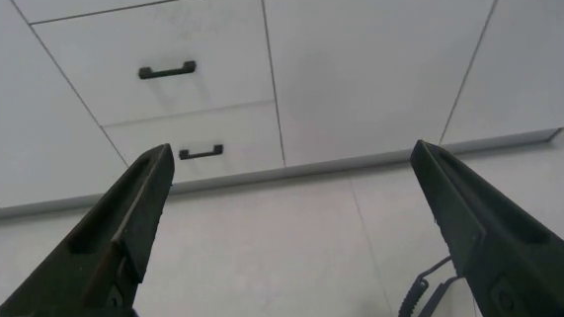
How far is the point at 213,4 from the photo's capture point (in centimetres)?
51.4

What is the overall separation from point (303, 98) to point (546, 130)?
2.506 feet

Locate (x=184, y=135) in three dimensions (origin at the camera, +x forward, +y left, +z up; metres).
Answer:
(0.703, 0.215, 0.049)

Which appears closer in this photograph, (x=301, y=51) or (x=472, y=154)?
(x=301, y=51)

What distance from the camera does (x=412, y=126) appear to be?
0.784 meters

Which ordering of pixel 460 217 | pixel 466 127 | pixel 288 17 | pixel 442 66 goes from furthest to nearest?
pixel 466 127 > pixel 442 66 > pixel 288 17 > pixel 460 217

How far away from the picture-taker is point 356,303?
68.6 cm

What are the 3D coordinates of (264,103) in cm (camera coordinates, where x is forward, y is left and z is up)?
(66.6, 3.7, 11.2)

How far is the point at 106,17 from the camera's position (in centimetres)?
50.5

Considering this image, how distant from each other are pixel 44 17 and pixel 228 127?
14.39 inches

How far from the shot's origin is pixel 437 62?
659 mm

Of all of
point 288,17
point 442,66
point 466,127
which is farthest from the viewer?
point 466,127

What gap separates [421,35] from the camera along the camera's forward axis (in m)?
0.608

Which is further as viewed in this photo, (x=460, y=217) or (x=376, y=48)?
(x=376, y=48)

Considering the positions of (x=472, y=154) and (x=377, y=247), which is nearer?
(x=377, y=247)

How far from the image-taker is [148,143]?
70.6cm

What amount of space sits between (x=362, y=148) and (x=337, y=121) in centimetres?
12.3

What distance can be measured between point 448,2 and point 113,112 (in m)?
0.654

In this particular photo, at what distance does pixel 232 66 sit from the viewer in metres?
0.597

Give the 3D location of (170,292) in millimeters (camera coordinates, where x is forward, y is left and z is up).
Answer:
(725, 258, -311)

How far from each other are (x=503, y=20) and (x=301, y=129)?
43.1 centimetres

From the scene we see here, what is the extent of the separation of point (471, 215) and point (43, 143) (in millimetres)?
809

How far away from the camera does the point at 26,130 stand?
641mm
